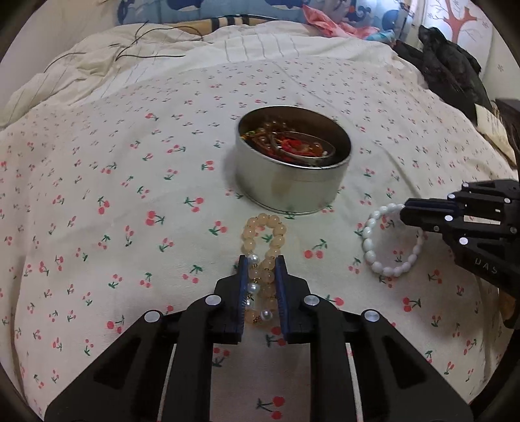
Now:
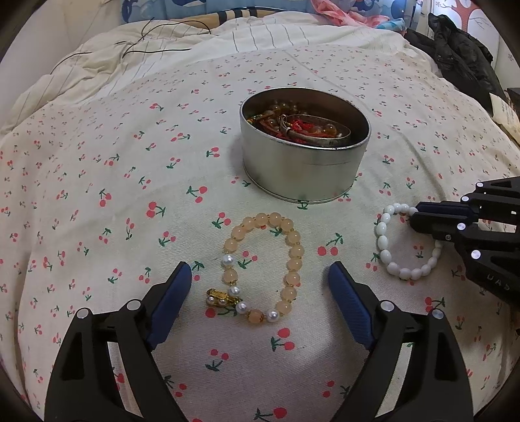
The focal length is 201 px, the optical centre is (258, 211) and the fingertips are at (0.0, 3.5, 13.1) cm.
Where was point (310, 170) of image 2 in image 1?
[297, 186]
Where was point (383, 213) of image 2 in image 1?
[367, 220]
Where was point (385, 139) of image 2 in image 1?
[367, 154]
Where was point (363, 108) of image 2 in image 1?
[347, 124]
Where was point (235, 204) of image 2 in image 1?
[230, 214]
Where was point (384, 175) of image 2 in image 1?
[365, 187]
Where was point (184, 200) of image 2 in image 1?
[181, 210]
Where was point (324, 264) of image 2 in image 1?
[310, 266]
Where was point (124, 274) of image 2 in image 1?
[124, 279]
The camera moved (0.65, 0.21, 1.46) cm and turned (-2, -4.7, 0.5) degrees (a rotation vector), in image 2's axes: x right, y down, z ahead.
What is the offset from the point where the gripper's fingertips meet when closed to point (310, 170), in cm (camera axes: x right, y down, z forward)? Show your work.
Match in image 1: (297, 186)
Lens distortion: small
Corrected for the turn = (297, 186) rotated by (2, 4.7, -0.5) degrees = (314, 178)
Parallax in y = 178 - 170 = 8 px, too small to triangulate
Depth by eye ≈ 11.4 cm
Right of the camera ≈ 3.1 cm
Down from the camera ≈ -2.4 cm
Offset = (right, down, depth) - fingertips = (3.1, -2.4, 11.4) - (0.0, 3.5, 13.1) = (3.1, -5.9, -1.7) cm
Would closing now pinch that exact spot? no
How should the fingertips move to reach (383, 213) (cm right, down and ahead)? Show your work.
Match in image 1: (367, 220)
Lens distortion: too large to triangulate
Depth by eye ≈ 13.0 cm
Right of the camera ≈ 9.4 cm
Down from the camera ≈ 0.1 cm
Offset = (right, down, depth) - fingertips = (9.4, 0.1, 13.0) - (0.0, 3.5, 13.1) = (9.4, -3.4, -0.1) cm
Would closing now pinch that exact spot? no
